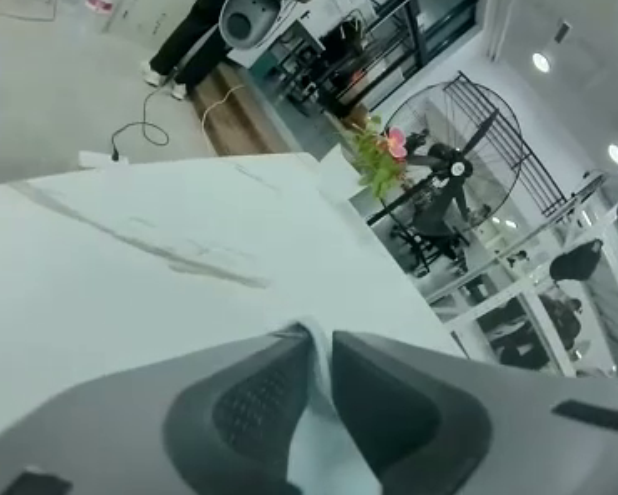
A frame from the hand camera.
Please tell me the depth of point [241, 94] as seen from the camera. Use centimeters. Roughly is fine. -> 191 centimeters
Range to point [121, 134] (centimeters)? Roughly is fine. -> 102 centimeters
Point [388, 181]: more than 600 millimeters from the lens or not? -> no
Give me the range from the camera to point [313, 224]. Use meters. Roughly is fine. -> 0.31 meters
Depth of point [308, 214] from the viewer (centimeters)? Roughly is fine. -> 32 centimeters
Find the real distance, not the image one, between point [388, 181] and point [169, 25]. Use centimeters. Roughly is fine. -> 240 centimeters
